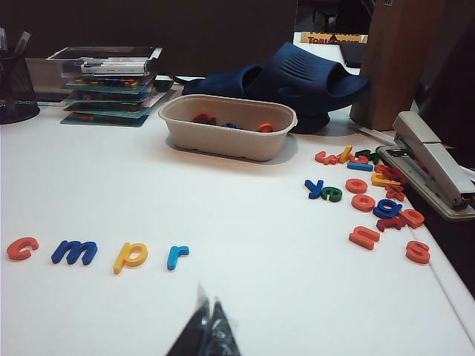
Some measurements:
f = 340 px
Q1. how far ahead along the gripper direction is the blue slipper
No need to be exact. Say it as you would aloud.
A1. Forty-three centimetres

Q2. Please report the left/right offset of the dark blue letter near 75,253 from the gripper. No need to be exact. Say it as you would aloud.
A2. Left fourteen centimetres

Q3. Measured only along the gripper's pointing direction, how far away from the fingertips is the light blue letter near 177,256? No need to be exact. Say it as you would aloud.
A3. Fifteen centimetres

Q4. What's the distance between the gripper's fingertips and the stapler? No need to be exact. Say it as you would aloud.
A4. Thirty-seven centimetres

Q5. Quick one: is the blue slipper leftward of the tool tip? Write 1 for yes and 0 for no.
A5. 0

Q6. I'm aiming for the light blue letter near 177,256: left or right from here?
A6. Left

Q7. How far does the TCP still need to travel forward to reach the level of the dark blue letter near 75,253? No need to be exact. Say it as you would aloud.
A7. Fifteen centimetres

